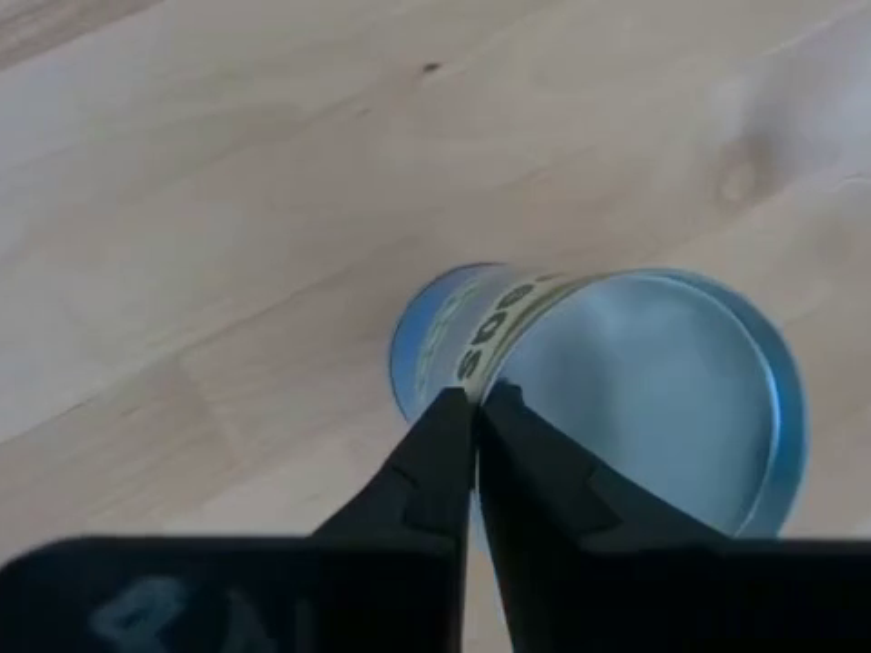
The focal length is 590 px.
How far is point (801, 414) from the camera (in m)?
0.124
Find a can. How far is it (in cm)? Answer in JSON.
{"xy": [646, 360], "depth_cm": 12.1}
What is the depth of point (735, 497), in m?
0.124
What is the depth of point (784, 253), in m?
0.200
